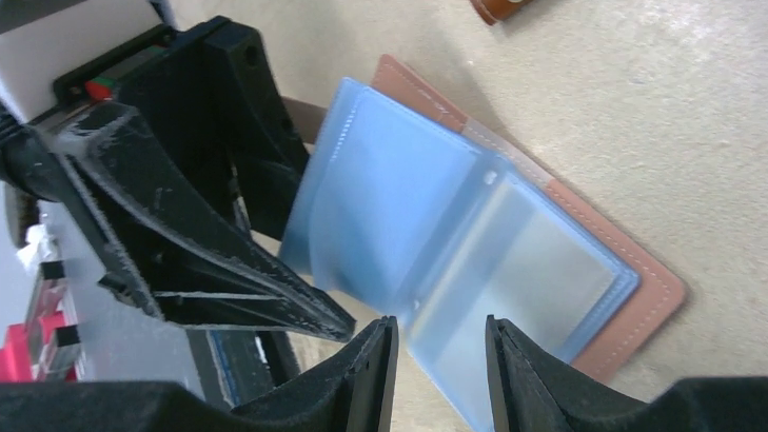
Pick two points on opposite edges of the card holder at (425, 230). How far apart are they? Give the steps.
Physical size ≈ 12.8 cm
Edge pixels: (318, 140), (565, 360)
Size in pixels = √((565 − 318)² + (360 − 140)²) = 331 px
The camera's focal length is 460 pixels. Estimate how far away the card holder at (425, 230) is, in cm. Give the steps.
Distance from the camera = focal length × physical size / size in pixels = 460 × 12.8 / 331 = 17.8 cm
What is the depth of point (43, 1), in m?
0.132
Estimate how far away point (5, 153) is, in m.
0.163
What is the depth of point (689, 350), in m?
0.143
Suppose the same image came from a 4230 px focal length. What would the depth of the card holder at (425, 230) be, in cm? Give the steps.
Distance from the camera = focal length × physical size / size in pixels = 4230 × 12.8 / 331 = 163.6 cm
